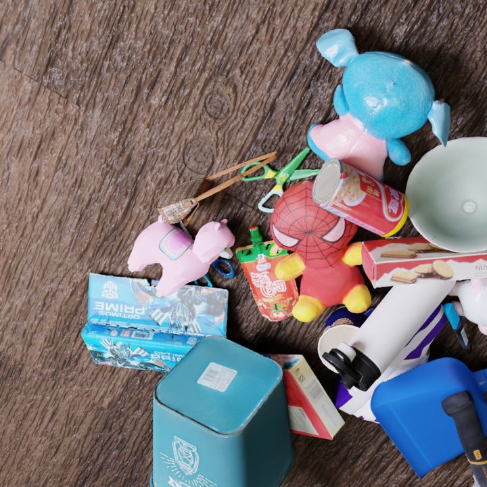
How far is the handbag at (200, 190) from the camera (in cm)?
90.5
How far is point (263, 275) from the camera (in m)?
0.955
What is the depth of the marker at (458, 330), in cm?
95.4
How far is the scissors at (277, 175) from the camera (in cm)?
92.5
